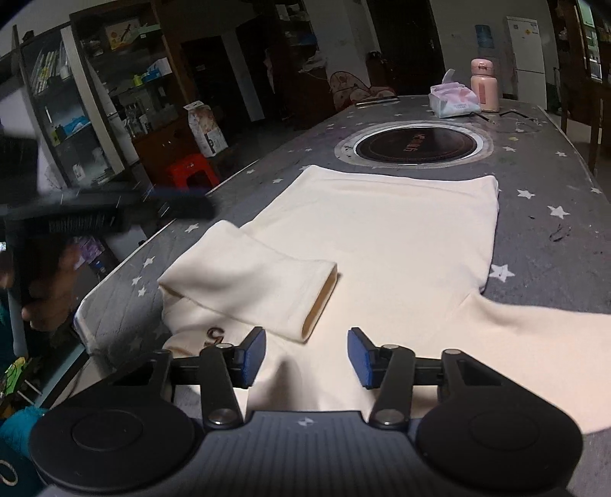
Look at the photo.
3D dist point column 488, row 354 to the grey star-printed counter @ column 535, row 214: 20.1 cm.
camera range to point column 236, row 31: 362.2 cm.
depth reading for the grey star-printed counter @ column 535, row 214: 23.6 cm.
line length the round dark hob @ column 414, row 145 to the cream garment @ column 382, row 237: 31.0 cm.
